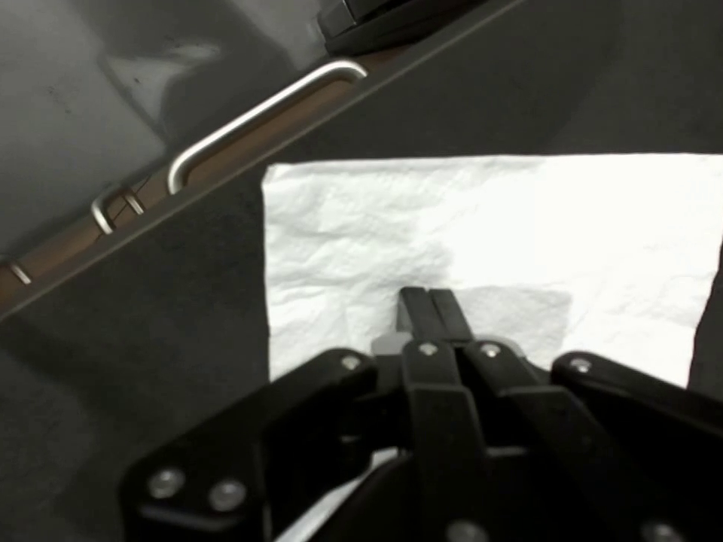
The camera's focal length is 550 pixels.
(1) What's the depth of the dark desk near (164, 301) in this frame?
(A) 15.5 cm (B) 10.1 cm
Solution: A
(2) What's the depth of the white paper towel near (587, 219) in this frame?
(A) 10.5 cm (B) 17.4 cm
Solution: B
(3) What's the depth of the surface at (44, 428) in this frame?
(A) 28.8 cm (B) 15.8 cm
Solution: B
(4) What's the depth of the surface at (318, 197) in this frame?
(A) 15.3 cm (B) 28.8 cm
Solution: A
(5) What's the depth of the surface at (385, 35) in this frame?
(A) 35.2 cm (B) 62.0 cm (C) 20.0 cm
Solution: B
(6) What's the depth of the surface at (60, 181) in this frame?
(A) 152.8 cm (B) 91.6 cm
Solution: B
